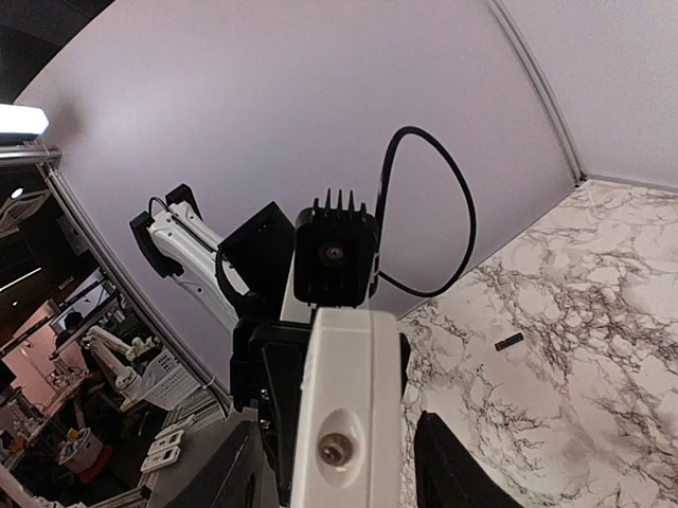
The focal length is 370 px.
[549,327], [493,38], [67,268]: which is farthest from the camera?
[67,268]

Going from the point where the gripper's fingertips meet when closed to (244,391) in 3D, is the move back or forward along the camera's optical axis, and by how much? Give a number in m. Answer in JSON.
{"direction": "forward", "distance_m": 0.114}

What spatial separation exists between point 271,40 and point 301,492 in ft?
2.50

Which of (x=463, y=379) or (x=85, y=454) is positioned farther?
(x=85, y=454)

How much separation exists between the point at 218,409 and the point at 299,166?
1.972ft

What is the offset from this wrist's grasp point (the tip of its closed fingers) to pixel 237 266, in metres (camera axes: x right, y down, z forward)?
(-0.069, -0.041, 0.163)

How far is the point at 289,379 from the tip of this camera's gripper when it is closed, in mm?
72

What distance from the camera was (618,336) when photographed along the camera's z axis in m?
0.35

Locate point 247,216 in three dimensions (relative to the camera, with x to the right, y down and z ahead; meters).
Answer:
(-0.168, -0.071, 0.721)

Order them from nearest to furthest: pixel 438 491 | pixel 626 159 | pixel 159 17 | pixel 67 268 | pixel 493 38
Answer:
pixel 438 491, pixel 626 159, pixel 159 17, pixel 493 38, pixel 67 268

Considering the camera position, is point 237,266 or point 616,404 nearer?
point 237,266

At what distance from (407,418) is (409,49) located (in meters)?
0.69

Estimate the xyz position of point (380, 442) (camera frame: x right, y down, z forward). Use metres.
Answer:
(0.008, 0.030, 0.051)

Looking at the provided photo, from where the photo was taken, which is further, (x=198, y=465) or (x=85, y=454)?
(x=85, y=454)

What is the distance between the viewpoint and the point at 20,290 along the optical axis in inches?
134.99

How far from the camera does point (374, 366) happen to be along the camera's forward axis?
0.06 meters

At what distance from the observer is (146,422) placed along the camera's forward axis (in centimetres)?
295.8

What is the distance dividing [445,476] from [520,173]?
83.2cm

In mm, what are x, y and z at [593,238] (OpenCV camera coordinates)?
(458, -23, 522)

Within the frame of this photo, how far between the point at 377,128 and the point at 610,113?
1.621 feet

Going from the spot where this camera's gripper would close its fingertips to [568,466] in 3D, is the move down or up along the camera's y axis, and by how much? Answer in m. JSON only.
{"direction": "down", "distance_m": 0.162}

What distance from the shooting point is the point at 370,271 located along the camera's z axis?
0.559ft

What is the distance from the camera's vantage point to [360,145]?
0.71 m

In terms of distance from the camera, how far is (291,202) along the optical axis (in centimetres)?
72.3

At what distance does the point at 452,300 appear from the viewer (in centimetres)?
65.6

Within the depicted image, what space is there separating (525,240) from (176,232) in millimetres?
624

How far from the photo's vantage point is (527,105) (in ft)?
2.35
